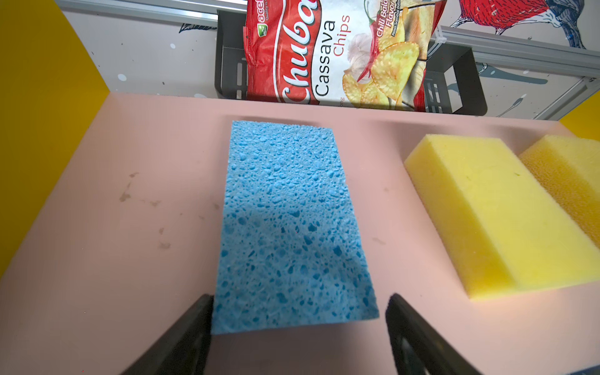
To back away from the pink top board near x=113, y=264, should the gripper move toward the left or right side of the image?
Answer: Right
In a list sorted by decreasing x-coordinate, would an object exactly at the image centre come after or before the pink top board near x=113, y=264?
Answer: Before
